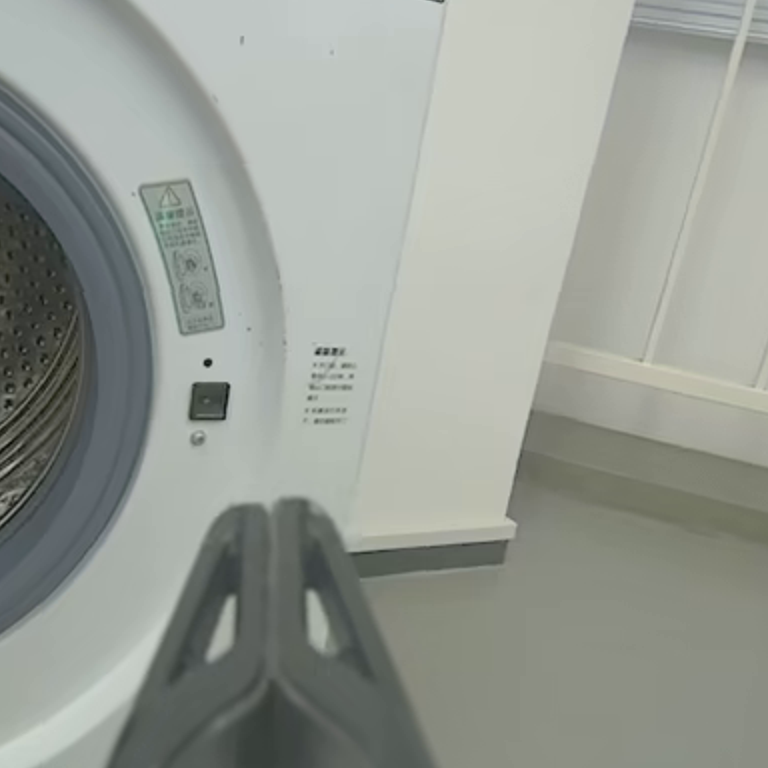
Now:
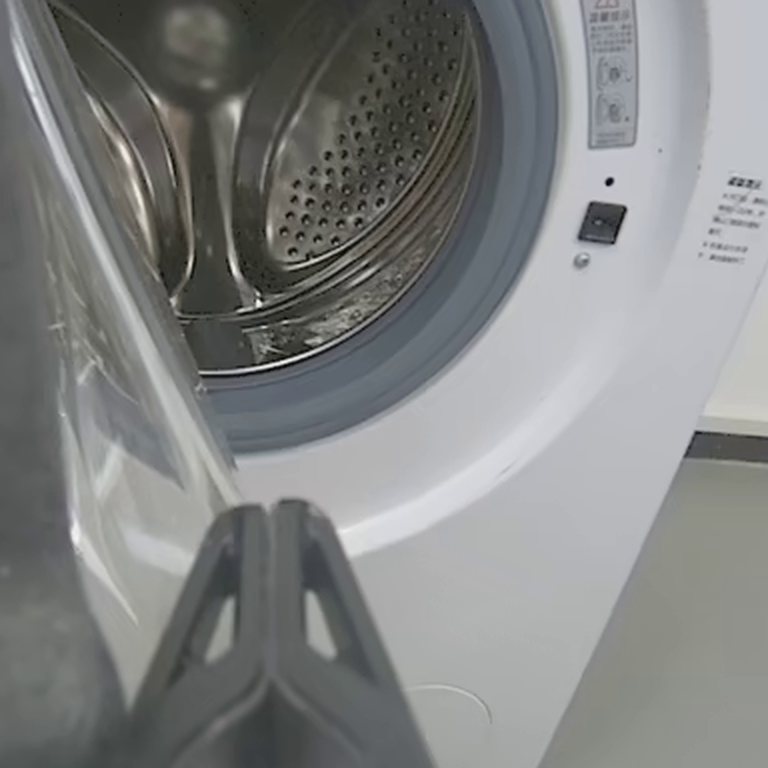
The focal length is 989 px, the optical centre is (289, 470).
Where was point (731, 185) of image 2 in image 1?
[317, 354]
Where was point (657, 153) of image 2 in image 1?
[245, 331]
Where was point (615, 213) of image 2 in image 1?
[219, 390]
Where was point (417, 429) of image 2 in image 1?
[65, 624]
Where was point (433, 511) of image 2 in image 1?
[97, 705]
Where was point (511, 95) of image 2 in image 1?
[94, 293]
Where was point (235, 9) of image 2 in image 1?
out of view
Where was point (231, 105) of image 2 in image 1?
out of view
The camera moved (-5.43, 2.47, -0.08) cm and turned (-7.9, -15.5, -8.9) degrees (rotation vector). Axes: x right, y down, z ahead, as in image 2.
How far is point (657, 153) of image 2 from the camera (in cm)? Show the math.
In image 1: (245, 331)
Lens distortion: small
Without the rotation = (245, 331) rotated by (7.9, 15.5, 8.9) degrees = (553, 198)
Shift in x = 553 − 657 = -104 px
Pixels from centre = 553 − 289 = 264 px
Depth = (focal length × move right − pixels from centre × move ahead) / shift = (989 × (-5.43) − 264 × (-0.08)) / (-104) = (-5370.27 − (-21.12)) / (-104) = -5349.15 / (-104) = 51.4 cm
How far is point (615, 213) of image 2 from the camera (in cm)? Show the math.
In image 1: (219, 390)
Lens distortion: small
Without the rotation = (219, 390) rotated by (7.9, 15.5, 8.9) degrees = (515, 258)
Shift in x = 515 − 615 = -100 px
Pixels from centre = 515 − 289 = 226 px
Depth = (focal length × move right − pixels from centre × move ahead) / shift = (989 × (-5.43) − 226 × (-0.08)) / (-100) = (-5370.27 − (-18.08)) / (-100) = -5352.19 / (-100) = 53.5 cm
